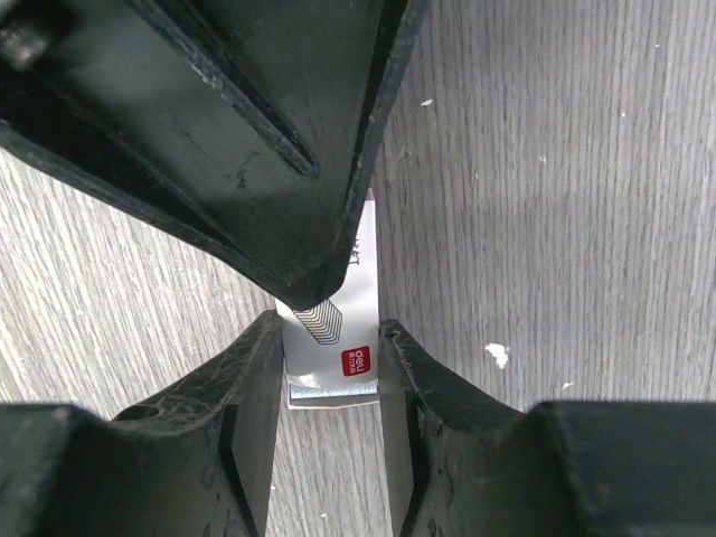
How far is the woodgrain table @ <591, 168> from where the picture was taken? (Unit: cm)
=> 13.9
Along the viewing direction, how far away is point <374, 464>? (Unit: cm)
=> 17.6
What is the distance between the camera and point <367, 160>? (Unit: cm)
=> 8.8
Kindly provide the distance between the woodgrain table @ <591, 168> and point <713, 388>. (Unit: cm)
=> 9.2
